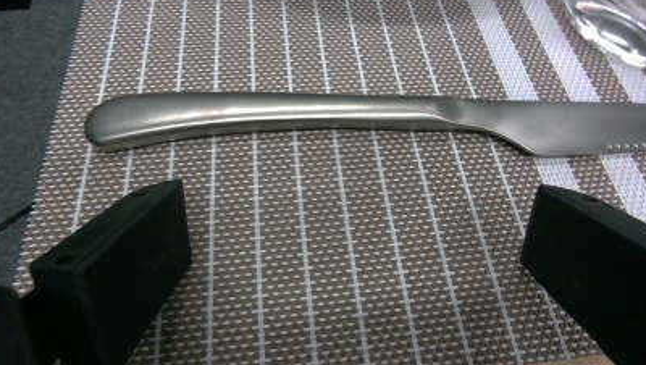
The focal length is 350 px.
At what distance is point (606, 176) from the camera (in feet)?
0.363

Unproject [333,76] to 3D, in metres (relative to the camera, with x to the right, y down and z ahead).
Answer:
(0.004, -0.037, 0.123)

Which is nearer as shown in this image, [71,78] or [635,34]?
[71,78]

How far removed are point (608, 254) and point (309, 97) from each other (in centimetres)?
8.4

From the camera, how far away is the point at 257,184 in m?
0.105

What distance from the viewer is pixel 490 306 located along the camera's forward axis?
0.304ft

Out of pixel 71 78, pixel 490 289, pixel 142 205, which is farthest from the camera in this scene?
pixel 71 78

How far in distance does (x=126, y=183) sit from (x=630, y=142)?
0.159m

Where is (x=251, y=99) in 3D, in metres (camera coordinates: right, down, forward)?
(-0.022, -0.026, 0.110)

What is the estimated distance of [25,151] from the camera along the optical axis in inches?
26.71

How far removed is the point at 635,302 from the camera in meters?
0.061

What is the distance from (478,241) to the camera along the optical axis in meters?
0.100

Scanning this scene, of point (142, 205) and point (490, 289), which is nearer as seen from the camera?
point (142, 205)

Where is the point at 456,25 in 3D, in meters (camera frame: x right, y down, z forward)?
(0.052, -0.062, 0.137)

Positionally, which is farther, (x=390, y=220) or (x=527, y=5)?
(x=527, y=5)

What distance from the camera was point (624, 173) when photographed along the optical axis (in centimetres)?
11.1

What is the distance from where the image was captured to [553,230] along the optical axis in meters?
0.077

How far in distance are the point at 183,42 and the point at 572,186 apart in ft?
0.458

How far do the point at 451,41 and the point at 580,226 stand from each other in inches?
3.49

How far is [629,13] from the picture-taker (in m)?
0.144

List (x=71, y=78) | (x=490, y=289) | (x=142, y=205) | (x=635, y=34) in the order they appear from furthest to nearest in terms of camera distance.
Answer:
(x=635, y=34) > (x=71, y=78) > (x=490, y=289) > (x=142, y=205)
